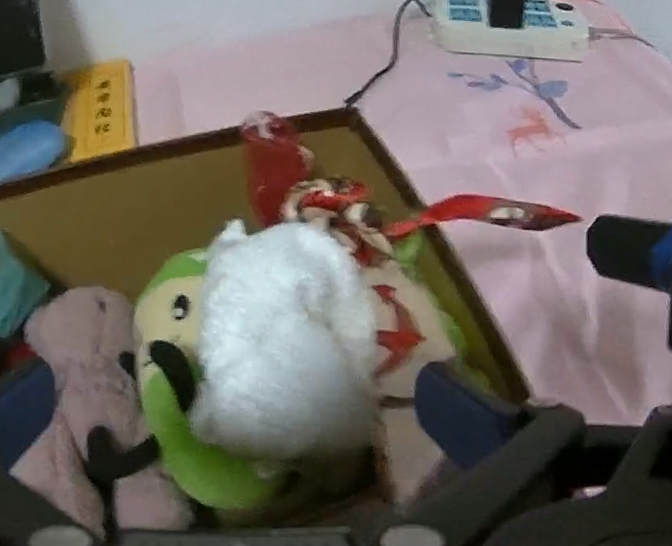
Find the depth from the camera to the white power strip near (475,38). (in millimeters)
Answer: 572 mm
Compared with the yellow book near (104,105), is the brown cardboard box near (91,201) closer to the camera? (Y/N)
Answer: Y
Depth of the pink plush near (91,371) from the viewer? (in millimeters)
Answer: 280 mm
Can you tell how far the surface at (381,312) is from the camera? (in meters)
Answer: 0.205 m
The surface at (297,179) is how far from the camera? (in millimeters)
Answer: 301 mm
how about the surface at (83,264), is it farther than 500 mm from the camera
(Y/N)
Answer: N
